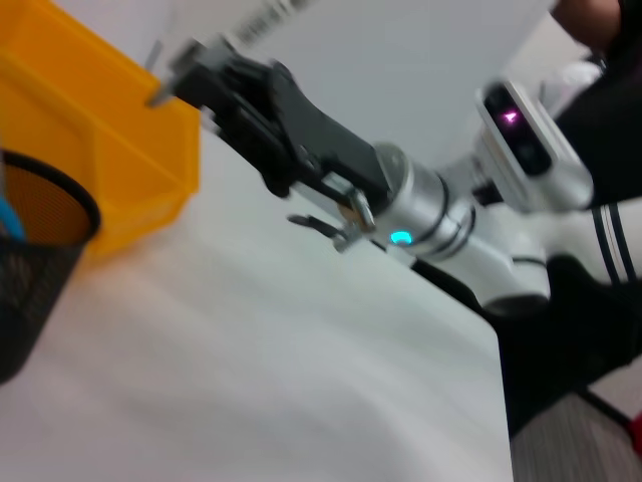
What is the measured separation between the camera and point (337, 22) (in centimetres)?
78.8

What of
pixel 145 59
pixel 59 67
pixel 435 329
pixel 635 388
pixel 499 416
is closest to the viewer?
pixel 59 67

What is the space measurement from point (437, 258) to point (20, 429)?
0.877 feet

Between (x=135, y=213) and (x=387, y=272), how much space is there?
38.0 centimetres

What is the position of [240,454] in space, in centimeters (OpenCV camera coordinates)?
(-4.6, 13.3, 38.8)

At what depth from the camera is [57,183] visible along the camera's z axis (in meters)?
0.344

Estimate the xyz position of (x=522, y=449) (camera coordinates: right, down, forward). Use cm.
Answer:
(69.0, 68.3, 204.4)

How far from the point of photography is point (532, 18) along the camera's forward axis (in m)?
0.754

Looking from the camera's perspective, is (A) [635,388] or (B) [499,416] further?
(A) [635,388]

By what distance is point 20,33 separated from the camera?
0.528 m

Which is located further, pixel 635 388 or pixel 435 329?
pixel 635 388

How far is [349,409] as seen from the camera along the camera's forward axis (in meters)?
0.488

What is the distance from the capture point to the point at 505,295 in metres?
0.420

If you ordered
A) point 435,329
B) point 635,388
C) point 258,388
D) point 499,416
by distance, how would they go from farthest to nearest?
point 635,388
point 435,329
point 499,416
point 258,388

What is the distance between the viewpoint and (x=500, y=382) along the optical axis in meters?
0.678

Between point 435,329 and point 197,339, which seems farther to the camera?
point 435,329

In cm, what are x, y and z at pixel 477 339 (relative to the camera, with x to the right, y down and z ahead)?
(19.8, 11.7, 74.2)

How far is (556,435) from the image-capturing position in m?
2.248

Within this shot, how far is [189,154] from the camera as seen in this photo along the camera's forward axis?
1.699 feet

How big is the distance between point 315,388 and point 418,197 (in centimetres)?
18.7

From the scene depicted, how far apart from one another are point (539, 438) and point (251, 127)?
2.134m

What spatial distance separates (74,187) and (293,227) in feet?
1.273

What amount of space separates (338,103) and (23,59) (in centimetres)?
41.2
